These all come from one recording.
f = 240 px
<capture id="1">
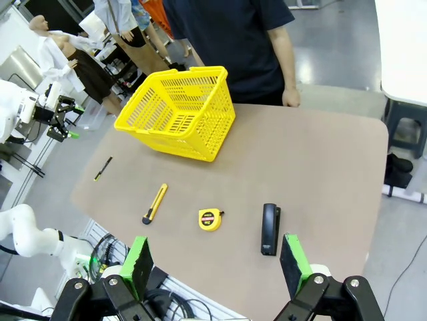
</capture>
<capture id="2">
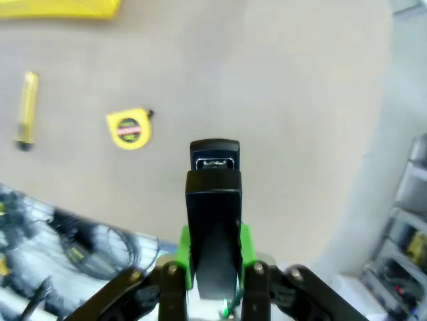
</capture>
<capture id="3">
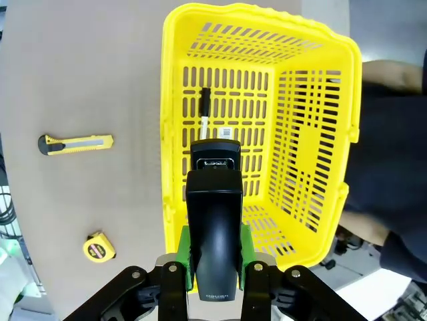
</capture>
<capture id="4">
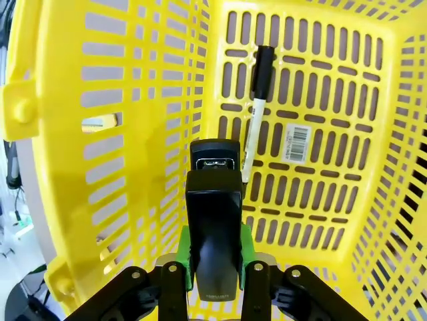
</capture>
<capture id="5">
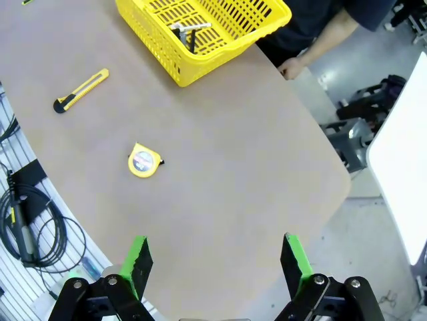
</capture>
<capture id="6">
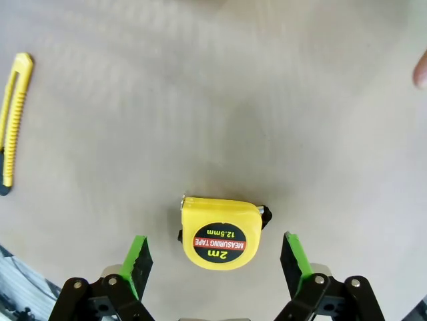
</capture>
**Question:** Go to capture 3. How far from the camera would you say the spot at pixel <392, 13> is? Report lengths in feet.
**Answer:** 5

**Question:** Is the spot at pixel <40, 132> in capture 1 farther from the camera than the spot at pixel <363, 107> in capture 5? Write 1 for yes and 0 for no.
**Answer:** 1

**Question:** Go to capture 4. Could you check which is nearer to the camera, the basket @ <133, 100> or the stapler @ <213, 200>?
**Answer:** stapler

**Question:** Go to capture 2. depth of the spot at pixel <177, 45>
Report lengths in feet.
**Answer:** 1

